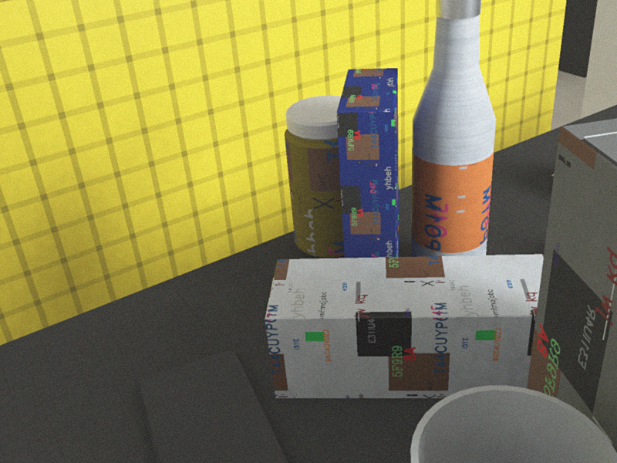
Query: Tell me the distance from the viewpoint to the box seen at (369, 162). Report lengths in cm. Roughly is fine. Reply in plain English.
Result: The depth is 45 centimetres.
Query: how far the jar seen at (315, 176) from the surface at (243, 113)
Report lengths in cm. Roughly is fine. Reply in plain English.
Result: Just about 40 centimetres.
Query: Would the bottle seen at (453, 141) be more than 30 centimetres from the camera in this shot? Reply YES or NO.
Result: YES
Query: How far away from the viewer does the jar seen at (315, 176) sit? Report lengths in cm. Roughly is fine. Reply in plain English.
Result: Close to 55 centimetres.
